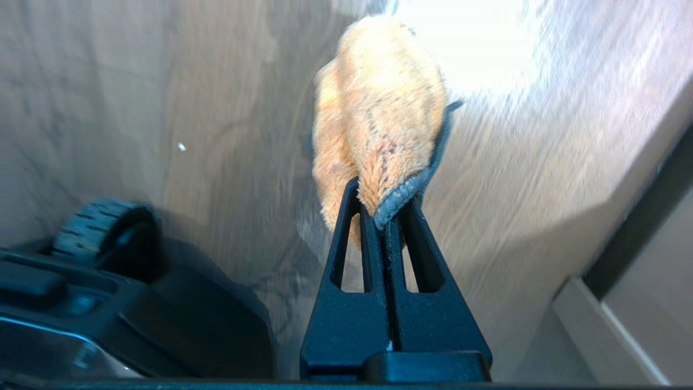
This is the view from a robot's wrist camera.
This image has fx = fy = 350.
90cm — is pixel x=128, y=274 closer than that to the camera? yes
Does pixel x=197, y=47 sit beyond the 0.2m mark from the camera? yes
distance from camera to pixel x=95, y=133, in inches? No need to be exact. 19in
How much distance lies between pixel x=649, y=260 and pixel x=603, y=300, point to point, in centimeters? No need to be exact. 8cm
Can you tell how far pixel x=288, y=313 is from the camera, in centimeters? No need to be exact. 57cm
